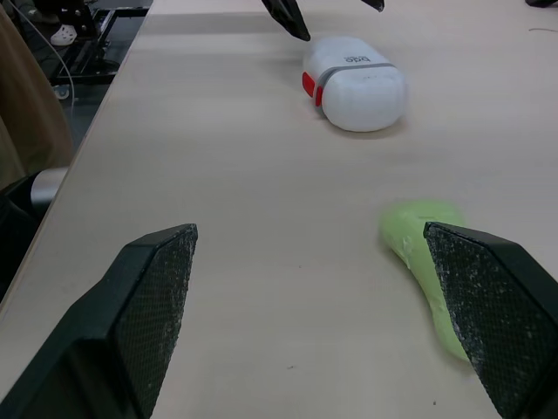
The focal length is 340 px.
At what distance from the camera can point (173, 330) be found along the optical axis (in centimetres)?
8.1

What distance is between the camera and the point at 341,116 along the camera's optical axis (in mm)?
246

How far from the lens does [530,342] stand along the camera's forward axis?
0.062 m

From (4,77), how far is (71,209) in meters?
0.789

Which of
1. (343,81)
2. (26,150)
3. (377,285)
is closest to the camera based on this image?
(377,285)

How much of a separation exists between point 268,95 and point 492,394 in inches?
10.76

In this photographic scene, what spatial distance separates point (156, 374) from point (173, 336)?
11 millimetres

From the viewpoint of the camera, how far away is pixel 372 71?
0.802ft

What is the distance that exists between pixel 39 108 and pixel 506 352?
40.43 inches

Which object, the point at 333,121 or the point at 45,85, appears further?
the point at 45,85

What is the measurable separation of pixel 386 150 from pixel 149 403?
0.226m

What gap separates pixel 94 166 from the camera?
0.778 ft

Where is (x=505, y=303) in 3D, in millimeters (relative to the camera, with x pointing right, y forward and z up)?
(46, 68, -19)

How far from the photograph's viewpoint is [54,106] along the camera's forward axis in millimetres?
865

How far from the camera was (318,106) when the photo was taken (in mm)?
289

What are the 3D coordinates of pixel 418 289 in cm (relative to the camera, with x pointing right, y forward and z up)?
(6.8, 16.5, -3.9)

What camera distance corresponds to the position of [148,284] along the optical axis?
67mm

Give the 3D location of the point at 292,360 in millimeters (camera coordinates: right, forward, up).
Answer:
(5, 132, -59)

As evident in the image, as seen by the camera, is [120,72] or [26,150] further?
[26,150]

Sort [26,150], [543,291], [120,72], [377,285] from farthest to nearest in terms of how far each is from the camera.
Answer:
[26,150] → [120,72] → [377,285] → [543,291]

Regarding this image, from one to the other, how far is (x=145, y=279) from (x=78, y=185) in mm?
195

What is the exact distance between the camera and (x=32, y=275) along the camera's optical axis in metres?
0.178

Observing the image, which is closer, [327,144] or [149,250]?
[149,250]
